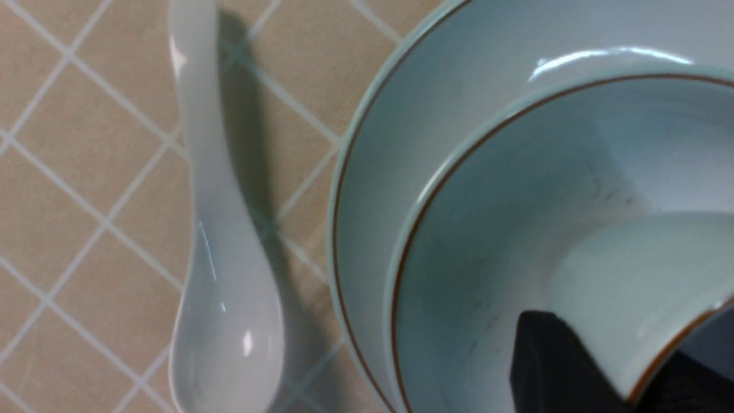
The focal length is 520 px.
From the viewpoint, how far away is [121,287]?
0.651ft

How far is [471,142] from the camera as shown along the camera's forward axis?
0.162 m

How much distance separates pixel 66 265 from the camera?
200 millimetres

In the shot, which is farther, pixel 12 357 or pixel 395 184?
pixel 12 357

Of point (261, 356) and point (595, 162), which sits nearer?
point (595, 162)

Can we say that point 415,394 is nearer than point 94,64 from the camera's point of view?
Yes

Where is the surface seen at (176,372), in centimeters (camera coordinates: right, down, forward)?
(-7.6, 6.0, 19.9)

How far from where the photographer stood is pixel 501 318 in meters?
0.177

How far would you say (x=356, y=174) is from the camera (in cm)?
16.6

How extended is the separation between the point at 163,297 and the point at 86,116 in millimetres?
73

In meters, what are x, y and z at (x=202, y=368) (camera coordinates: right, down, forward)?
(-0.066, 0.058, 0.198)

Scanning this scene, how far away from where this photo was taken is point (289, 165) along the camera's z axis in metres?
0.187

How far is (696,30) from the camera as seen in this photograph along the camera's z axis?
0.507ft

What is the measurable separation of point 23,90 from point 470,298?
0.182 m

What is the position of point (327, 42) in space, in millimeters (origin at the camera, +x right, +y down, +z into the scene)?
(-17, -60, 181)

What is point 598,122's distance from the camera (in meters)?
0.161

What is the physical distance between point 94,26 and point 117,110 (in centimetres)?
3.1

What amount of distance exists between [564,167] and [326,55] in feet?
0.291

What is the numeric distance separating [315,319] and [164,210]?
0.227 ft

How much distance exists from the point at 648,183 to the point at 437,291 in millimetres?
76

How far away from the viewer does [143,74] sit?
0.622 feet
